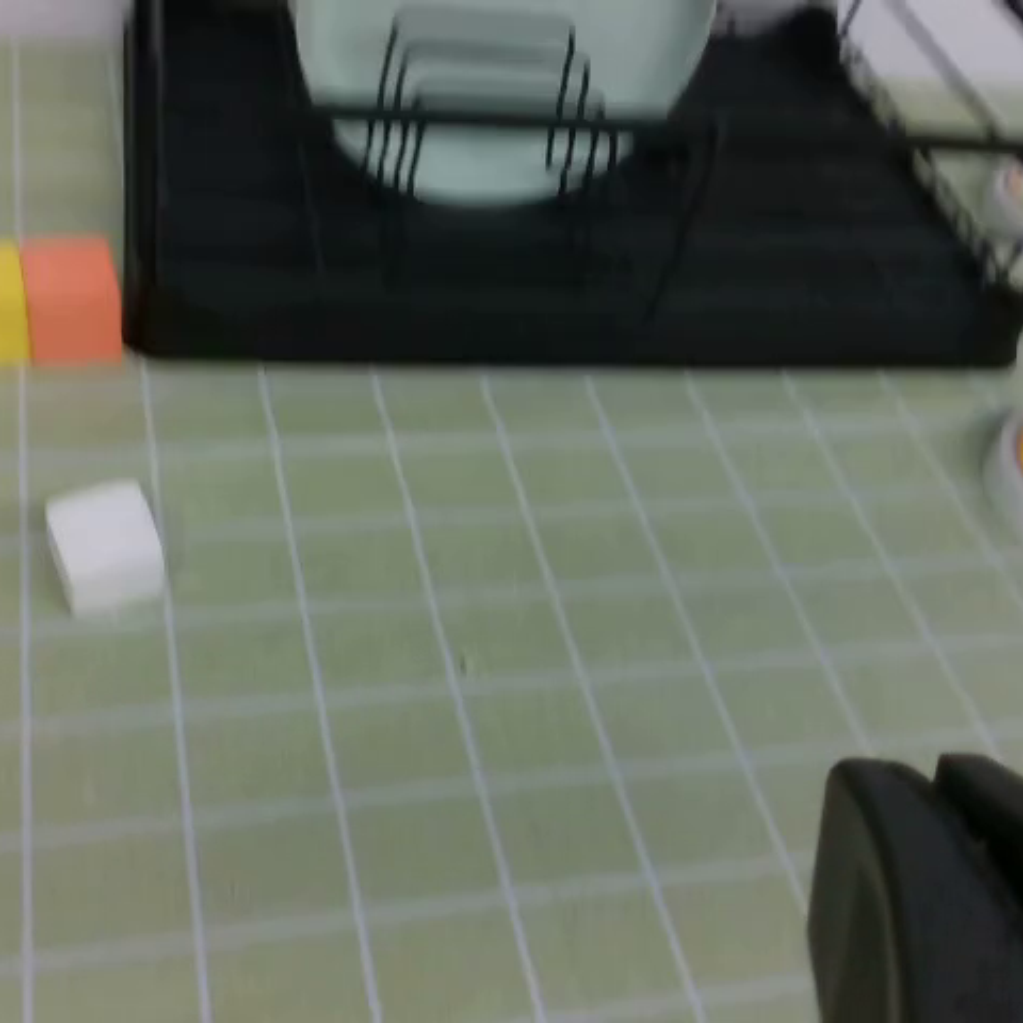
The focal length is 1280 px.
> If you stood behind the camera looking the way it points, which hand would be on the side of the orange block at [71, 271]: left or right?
left
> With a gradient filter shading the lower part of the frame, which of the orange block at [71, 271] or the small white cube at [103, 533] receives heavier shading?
the small white cube
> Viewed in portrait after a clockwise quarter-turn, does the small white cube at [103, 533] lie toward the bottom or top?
top
